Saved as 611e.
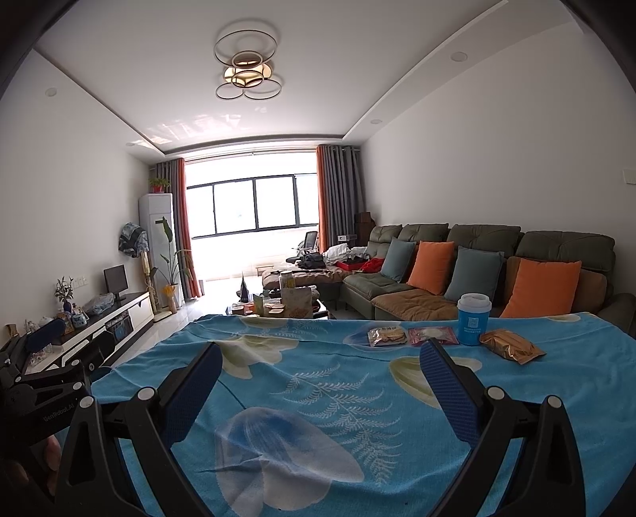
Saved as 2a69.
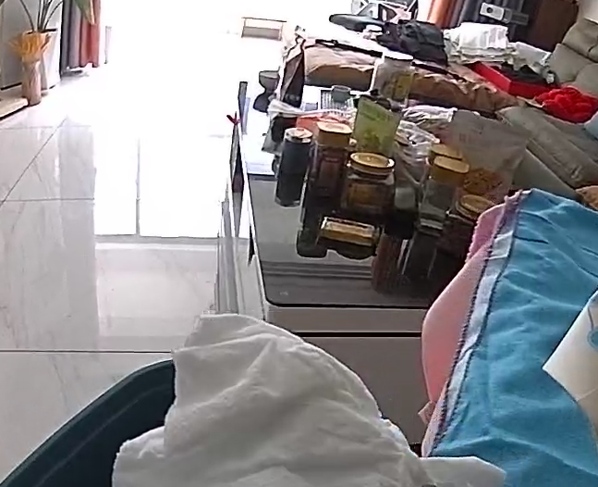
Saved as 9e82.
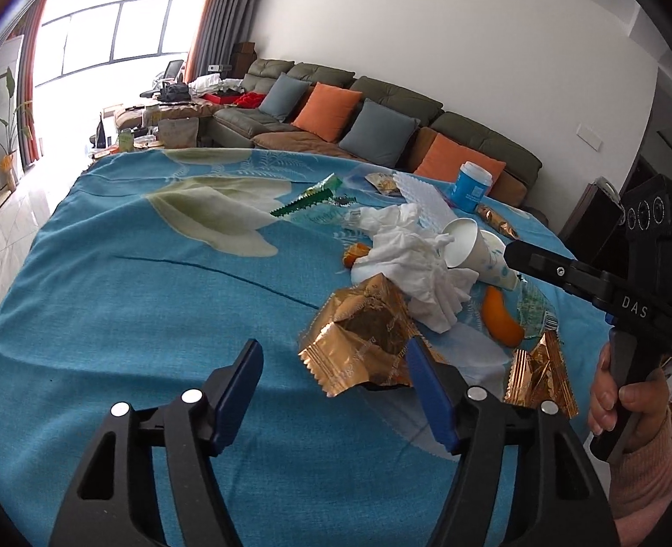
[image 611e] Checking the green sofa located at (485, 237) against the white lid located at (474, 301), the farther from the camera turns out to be the green sofa.
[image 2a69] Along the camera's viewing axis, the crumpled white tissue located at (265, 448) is 0.11 m out.
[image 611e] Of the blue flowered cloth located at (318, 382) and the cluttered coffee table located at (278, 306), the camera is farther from the cluttered coffee table.
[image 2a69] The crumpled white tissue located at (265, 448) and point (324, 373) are 0.02 m apart.
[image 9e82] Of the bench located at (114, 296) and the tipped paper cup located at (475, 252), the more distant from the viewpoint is the tipped paper cup.
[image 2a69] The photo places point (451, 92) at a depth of 2.36 m.
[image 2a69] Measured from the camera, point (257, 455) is 0.10 m away.
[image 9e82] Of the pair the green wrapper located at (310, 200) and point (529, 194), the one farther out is point (529, 194).
